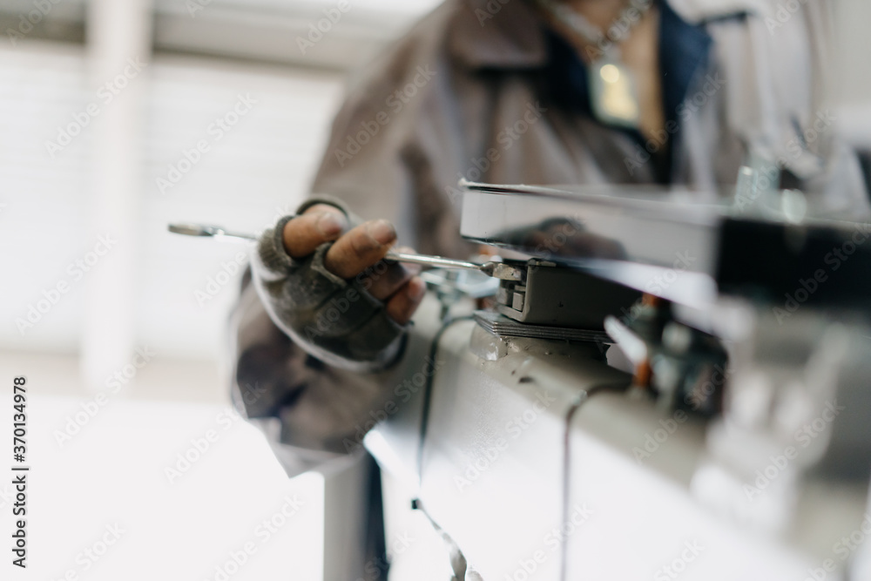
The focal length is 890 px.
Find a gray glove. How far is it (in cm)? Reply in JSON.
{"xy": [323, 305], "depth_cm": 46.6}
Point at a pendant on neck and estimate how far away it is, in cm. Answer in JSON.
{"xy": [613, 92], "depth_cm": 73.8}
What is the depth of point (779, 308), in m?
0.286
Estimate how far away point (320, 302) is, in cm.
46.5
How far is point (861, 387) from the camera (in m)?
0.276
